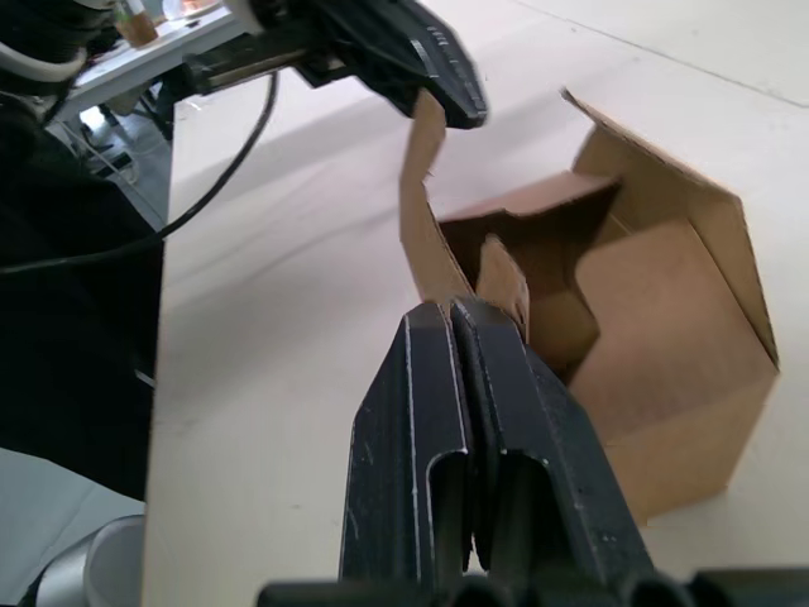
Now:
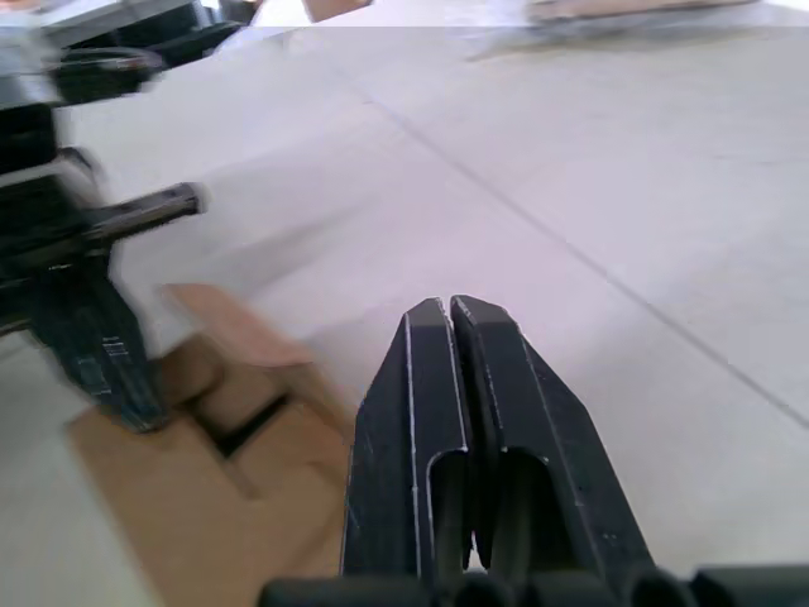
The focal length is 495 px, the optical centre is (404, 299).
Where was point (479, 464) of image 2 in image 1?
on the gripper
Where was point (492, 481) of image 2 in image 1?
on the gripper
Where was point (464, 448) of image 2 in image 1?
on the gripper
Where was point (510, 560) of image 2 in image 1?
on the gripper
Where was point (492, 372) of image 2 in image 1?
on the gripper
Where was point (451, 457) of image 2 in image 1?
on the gripper
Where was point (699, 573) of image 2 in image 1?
on the gripper
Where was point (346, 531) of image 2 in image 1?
on the gripper
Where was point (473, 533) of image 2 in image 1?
on the gripper
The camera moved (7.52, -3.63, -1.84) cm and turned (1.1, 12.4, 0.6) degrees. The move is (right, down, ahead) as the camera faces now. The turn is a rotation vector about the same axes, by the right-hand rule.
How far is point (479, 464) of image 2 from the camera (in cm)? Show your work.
Same point in image 1: it moves with the camera, so can't triangulate
Depth ≈ 6.4 cm
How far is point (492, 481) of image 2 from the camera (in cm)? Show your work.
Same point in image 1: it moves with the camera, so can't triangulate
Depth ≈ 6.3 cm
